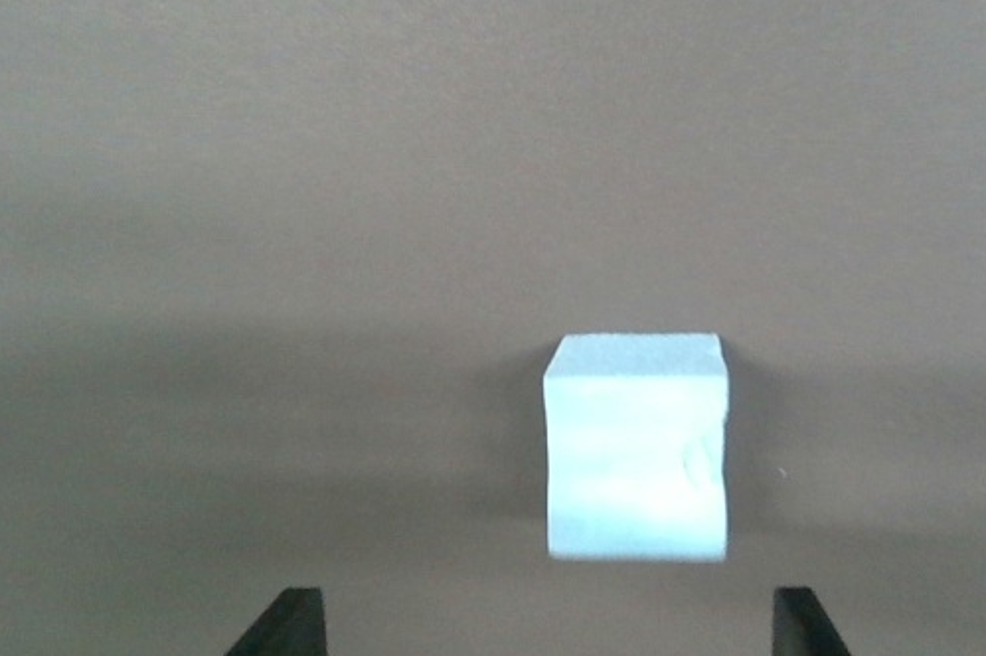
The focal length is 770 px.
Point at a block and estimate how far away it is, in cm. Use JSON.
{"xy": [633, 402], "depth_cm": 23.9}
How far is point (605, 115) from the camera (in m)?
0.275
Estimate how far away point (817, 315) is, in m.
0.285
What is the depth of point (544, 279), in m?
0.291
